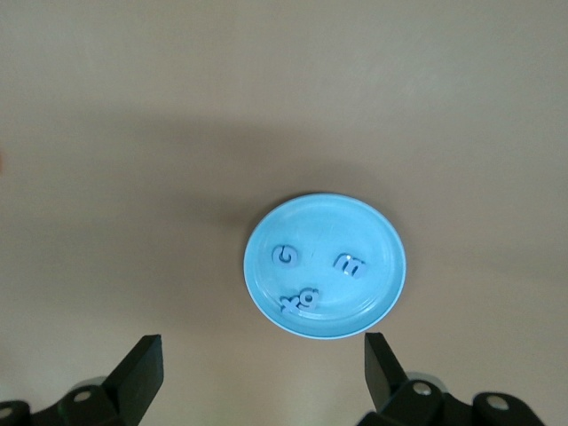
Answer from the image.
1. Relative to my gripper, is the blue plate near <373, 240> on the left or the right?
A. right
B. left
A.
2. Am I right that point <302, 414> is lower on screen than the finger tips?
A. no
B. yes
B.
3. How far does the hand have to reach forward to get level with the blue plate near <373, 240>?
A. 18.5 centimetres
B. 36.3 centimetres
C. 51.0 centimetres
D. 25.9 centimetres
D.
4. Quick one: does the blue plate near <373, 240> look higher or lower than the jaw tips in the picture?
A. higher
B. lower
A.
